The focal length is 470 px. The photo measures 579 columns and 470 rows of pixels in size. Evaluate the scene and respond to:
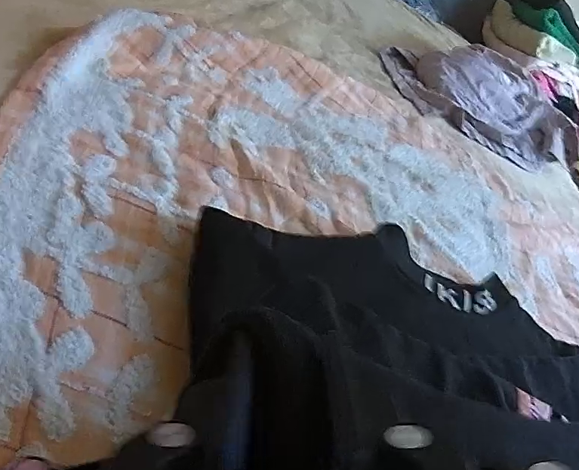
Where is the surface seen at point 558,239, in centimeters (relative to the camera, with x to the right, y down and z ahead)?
(41.0, 0.7, 62.7)

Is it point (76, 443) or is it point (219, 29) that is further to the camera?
point (219, 29)

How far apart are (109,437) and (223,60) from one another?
0.352m

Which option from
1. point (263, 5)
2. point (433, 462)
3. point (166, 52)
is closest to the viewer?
point (433, 462)

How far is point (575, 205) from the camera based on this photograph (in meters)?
0.866

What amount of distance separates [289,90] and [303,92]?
0.067ft

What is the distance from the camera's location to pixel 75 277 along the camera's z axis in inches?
8.14

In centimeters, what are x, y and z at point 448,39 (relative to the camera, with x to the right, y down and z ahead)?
(54.3, -66.9, 143.0)

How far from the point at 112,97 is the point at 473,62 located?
708 mm

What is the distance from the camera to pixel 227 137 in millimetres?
354

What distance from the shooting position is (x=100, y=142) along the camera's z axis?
27.7 cm

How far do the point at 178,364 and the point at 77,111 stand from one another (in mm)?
189

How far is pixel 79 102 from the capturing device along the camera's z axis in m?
0.294

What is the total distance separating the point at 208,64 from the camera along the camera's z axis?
0.408 metres

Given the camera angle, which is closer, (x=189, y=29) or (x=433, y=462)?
(x=433, y=462)

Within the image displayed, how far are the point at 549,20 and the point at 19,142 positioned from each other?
1.890m

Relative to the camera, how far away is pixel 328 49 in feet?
2.232

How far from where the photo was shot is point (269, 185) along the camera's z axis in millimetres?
333

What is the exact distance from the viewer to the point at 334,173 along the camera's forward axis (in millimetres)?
399

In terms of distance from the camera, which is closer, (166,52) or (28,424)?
(28,424)

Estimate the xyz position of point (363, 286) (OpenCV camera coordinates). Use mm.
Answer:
(47, 32, 291)

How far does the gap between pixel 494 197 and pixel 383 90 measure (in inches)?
9.25

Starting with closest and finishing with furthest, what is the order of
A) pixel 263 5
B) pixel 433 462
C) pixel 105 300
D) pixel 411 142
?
pixel 433 462, pixel 105 300, pixel 411 142, pixel 263 5
